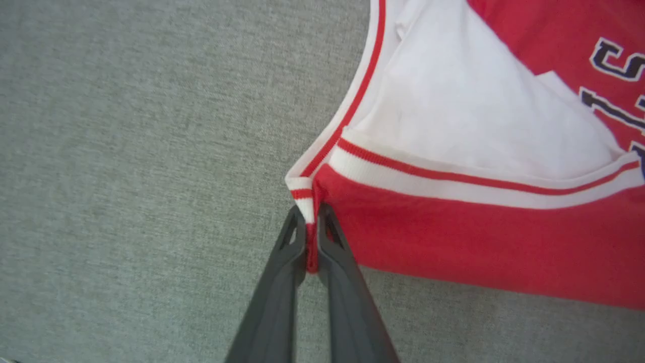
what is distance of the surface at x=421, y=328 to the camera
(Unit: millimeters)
119 mm, roughly.
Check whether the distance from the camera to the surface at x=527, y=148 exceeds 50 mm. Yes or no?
Yes
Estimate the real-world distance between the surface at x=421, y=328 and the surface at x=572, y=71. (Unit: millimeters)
It's about 159 mm.
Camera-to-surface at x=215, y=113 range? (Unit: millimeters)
The camera is 113 mm from the surface at x=215, y=113.
